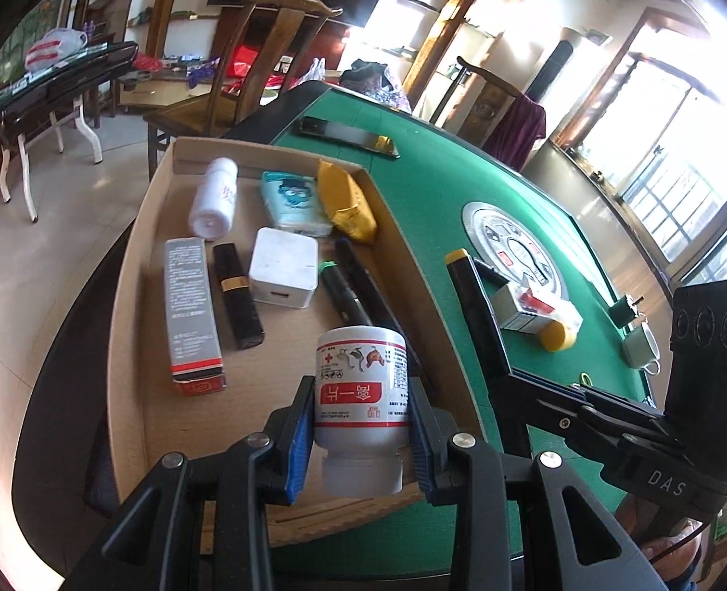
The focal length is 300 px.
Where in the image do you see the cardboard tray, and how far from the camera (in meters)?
(133, 279), 0.138 meters

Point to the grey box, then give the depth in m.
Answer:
(190, 313), 0.138 m

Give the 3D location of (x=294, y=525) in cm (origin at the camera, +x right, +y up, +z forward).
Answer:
(-3.3, -10.9, 10.6)

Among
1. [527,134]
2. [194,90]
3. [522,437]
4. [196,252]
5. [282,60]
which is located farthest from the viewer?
[282,60]

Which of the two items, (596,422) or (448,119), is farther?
(448,119)

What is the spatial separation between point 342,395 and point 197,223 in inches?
6.41

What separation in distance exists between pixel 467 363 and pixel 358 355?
0.178 metres

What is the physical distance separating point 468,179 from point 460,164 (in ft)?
0.214

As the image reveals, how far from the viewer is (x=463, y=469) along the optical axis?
0.068m

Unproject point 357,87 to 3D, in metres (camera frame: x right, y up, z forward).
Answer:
(-0.037, 1.319, 1.546)

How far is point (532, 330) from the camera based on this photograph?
0.974ft

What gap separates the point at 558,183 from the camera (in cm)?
159.2

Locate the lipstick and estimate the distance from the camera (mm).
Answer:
(236,293), 167 mm

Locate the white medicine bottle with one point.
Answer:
(361, 390)

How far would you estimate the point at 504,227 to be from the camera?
44.1cm

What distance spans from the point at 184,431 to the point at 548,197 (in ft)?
3.206

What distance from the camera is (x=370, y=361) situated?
9.6 centimetres

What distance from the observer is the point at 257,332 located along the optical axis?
162 millimetres

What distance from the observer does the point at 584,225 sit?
53.37 inches

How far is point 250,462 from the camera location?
0.065 metres

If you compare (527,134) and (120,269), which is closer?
(120,269)
